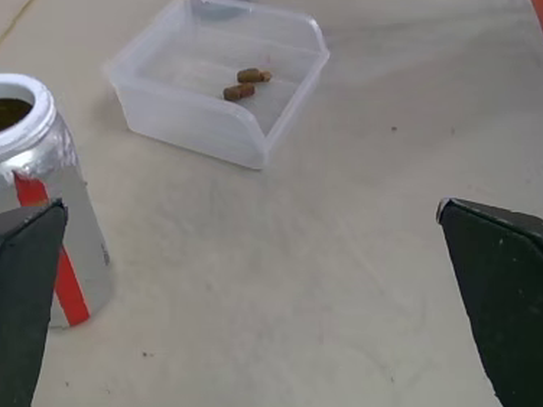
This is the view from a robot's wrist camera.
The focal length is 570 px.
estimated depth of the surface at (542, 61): 14.7 inches.
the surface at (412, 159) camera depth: 12.3 inches.
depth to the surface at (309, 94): 13.8 inches.
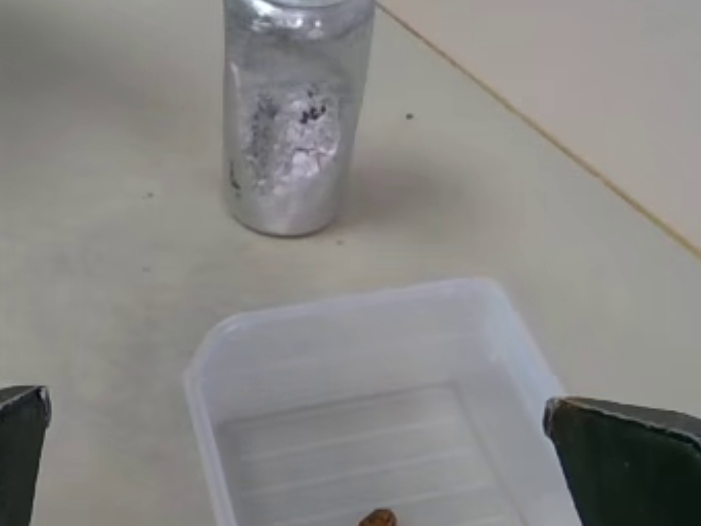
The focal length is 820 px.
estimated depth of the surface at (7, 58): 15.7 inches.
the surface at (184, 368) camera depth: 11.1 inches.
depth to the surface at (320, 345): 10.5 inches.
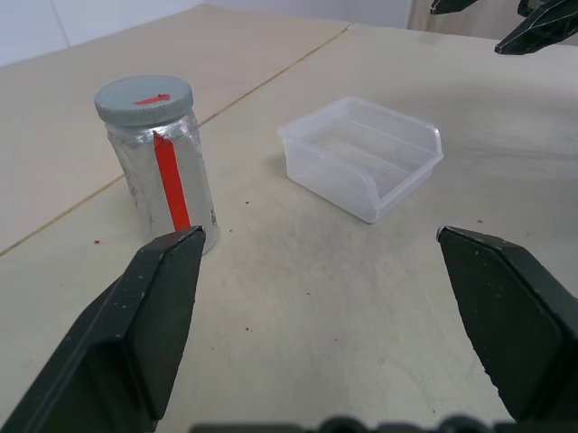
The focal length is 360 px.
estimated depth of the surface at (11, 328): 7.8 inches.
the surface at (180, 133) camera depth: 7.4 inches.
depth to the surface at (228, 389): 6.7 inches.
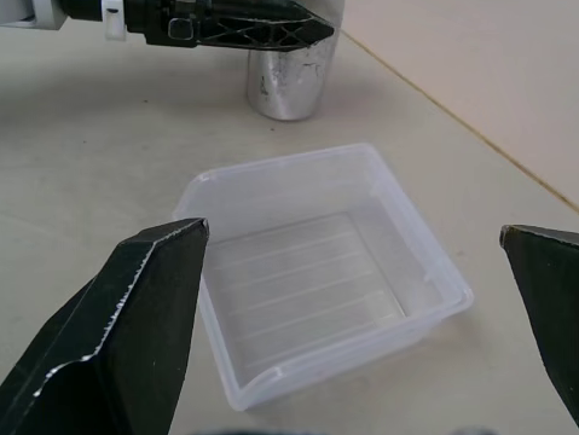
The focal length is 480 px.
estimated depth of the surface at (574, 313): 3.0 inches.
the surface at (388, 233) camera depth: 10.2 inches.
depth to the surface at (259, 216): 10.1 inches.
